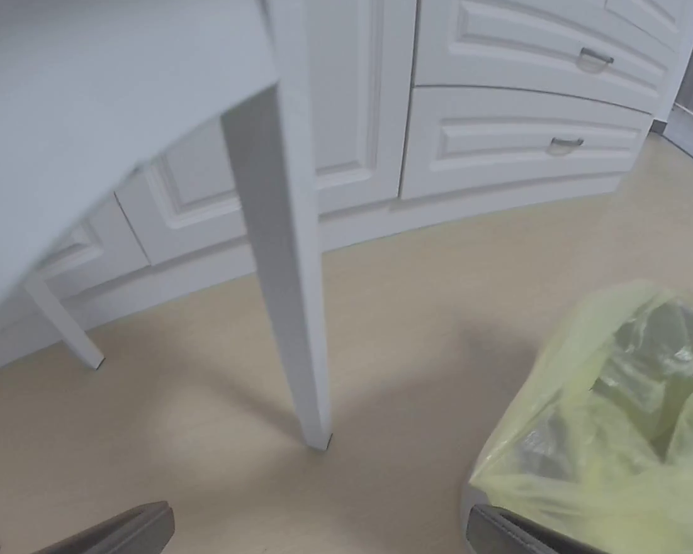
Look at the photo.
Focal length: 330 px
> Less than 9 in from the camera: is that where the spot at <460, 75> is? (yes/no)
No.
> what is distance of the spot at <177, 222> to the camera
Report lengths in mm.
Approx. 412 mm.
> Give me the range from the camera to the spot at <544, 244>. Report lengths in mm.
Approx. 622 mm.
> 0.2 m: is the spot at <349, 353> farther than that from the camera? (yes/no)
Yes.
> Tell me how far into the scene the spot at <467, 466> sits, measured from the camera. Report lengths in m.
Approx. 0.321 m.
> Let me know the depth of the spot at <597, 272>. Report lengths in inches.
Approx. 22.5 in.
